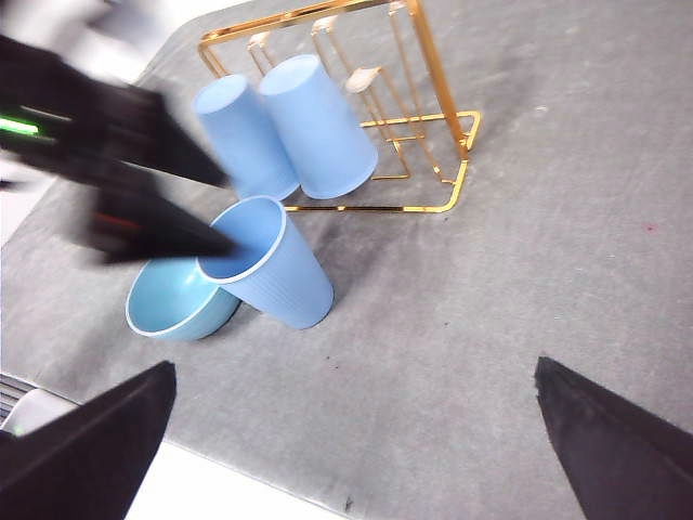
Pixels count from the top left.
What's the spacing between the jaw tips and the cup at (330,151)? 33.5 cm.
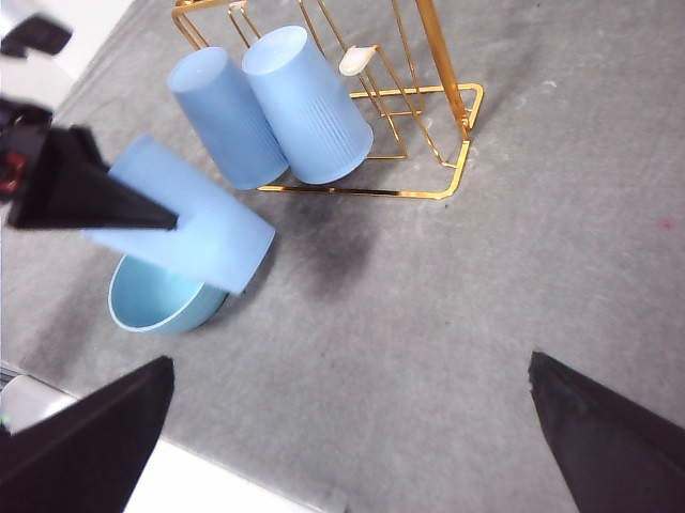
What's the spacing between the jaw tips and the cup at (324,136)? 30.0 cm.
